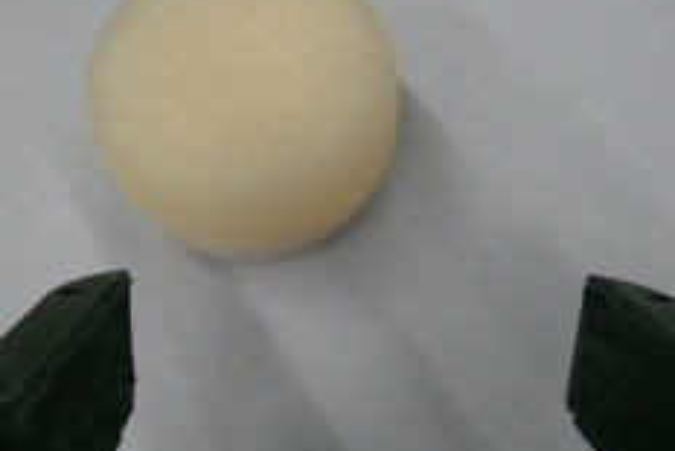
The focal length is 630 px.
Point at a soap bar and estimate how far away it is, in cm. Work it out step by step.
Pixel: (245, 71)
Opposite edges: (88, 104), (397, 104)
Span in pixels = 397 − 88 = 309 px
Real span ≈ 6.2 cm
Depth = focal length × real span / span in pixels = 630 × 6.2 / 309 = 12.6 cm
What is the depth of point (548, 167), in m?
0.15
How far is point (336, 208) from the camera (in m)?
0.13
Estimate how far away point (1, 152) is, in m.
0.16
